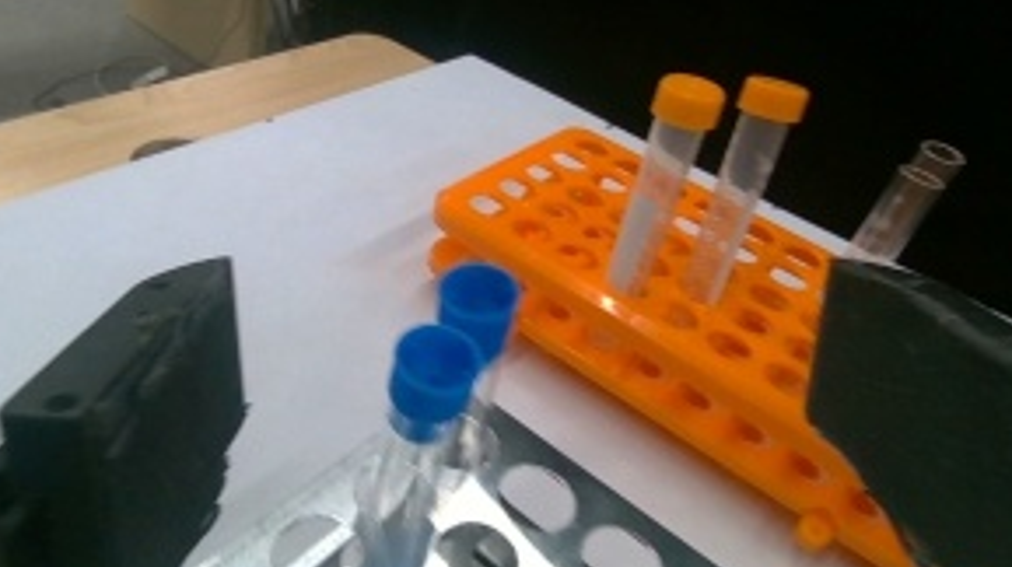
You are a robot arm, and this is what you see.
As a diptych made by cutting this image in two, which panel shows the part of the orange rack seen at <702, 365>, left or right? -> right
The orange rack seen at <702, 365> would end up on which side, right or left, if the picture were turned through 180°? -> left
